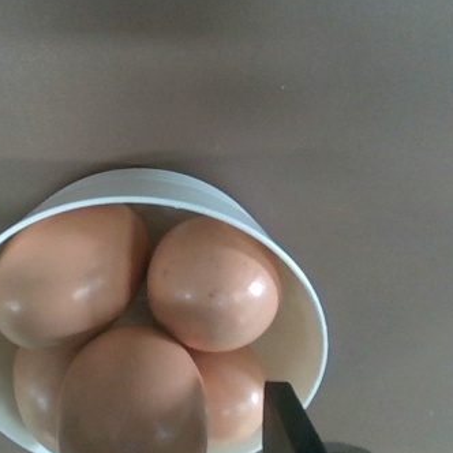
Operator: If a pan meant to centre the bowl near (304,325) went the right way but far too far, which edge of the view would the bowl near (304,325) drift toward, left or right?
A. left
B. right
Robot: A
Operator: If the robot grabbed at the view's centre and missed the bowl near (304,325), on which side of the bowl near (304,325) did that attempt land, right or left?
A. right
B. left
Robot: B
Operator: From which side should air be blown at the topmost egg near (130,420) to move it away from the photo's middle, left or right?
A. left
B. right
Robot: B
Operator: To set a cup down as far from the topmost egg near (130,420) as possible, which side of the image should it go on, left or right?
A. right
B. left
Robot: A
